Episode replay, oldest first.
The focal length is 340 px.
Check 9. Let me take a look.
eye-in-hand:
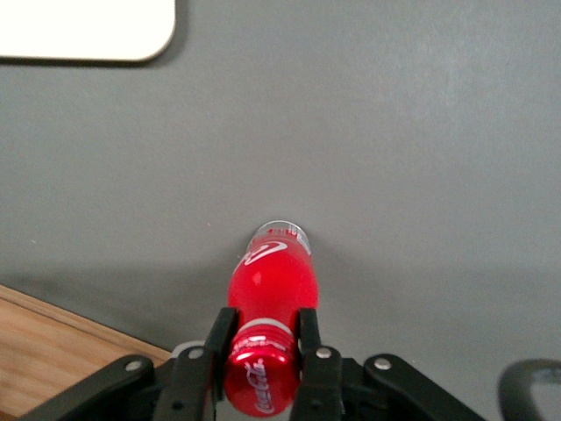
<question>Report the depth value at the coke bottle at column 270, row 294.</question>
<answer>The coke bottle at column 270, row 294 is at a depth of 158 millimeters.</answer>
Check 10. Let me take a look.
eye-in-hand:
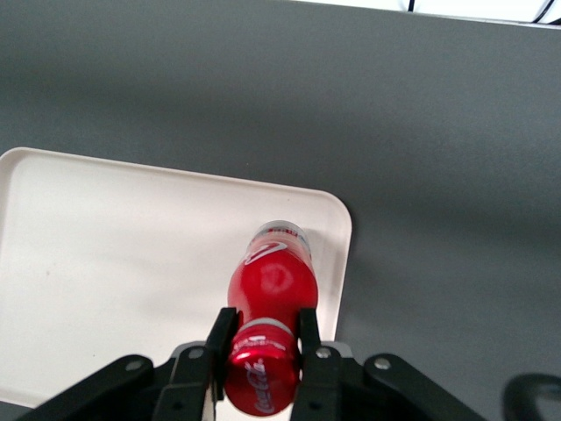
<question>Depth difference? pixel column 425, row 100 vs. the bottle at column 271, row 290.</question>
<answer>The extra depth of pixel column 425, row 100 over the bottle at column 271, row 290 is 163 millimeters.</answer>
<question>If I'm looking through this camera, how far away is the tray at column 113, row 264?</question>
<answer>The z-distance from the camera to the tray at column 113, row 264 is 350 millimeters.</answer>
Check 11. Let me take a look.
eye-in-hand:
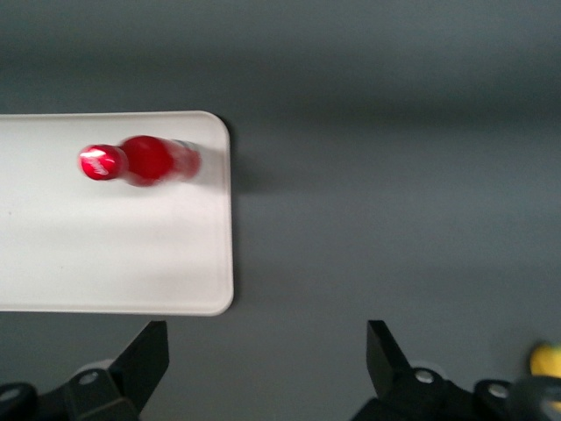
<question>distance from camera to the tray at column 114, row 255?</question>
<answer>The tray at column 114, row 255 is at a depth of 457 millimeters.</answer>
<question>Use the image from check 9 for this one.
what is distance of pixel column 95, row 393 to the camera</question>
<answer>From the lens, pixel column 95, row 393 is about 90 millimeters away.</answer>
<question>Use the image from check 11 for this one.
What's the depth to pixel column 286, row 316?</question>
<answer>Pixel column 286, row 316 sits 462 millimeters from the camera.</answer>
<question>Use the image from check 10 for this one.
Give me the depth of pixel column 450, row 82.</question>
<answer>The distance between the lens and pixel column 450, row 82 is 319 millimeters.</answer>
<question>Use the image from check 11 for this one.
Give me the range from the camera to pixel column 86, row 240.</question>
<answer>In camera coordinates, pixel column 86, row 240 has a depth of 455 millimeters.</answer>
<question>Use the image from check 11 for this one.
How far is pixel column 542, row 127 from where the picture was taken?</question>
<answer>The scene depth at pixel column 542, row 127 is 415 millimeters.</answer>
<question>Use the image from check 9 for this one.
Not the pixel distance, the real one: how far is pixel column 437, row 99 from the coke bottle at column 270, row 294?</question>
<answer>The Euclidean distance from pixel column 437, row 99 to the coke bottle at column 270, row 294 measures 230 millimeters.</answer>
